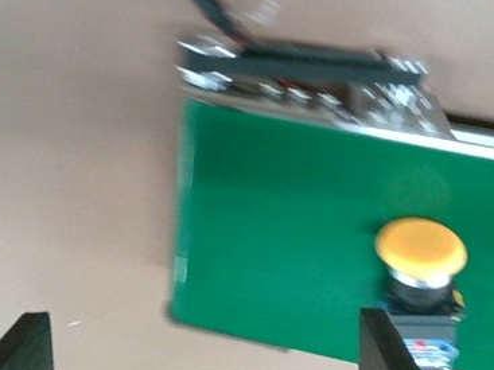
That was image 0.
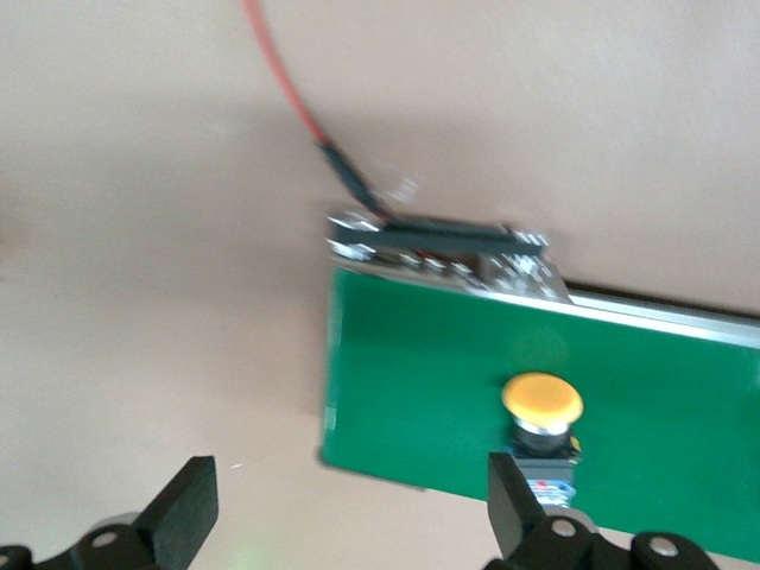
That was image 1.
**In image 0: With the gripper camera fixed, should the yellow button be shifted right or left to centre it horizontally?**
left

